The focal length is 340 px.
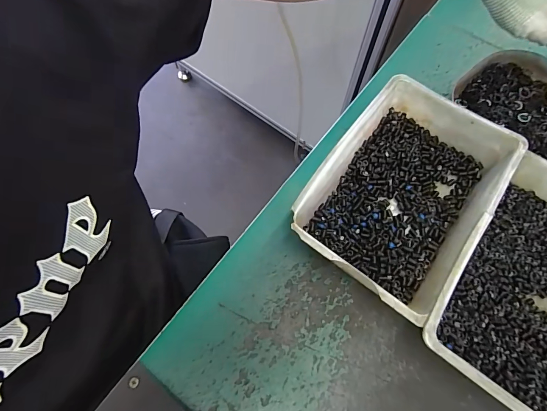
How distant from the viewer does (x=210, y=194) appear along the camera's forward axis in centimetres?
118.0

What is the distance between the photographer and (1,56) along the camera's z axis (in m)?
0.178

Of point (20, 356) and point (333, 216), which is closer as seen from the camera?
point (20, 356)

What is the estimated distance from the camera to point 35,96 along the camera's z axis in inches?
7.93

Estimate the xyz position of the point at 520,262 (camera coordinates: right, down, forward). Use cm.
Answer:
(22.3, 5.1, 30.0)

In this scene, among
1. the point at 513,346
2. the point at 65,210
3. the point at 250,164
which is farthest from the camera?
the point at 250,164

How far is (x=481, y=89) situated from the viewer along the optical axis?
0.374m

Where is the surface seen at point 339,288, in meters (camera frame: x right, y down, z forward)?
(0.061, 0.077, 0.312)

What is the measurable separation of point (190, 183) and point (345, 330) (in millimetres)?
979

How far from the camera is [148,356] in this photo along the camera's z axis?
0.961ft

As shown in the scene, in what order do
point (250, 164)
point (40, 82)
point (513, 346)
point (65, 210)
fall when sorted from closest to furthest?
point (40, 82), point (65, 210), point (513, 346), point (250, 164)

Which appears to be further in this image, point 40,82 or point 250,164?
point 250,164

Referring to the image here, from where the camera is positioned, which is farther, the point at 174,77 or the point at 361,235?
the point at 174,77

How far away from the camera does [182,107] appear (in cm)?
127.2

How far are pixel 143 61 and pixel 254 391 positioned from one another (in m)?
0.278

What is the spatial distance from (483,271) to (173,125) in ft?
3.840

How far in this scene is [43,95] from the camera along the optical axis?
8.11 inches

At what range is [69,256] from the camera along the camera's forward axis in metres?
0.239

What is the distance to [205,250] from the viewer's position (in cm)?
45.7

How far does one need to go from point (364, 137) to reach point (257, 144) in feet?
2.842

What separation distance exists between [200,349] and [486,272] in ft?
0.849

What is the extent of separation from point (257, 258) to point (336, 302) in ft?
0.276

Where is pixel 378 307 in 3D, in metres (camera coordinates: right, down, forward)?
(0.096, 0.093, 0.306)
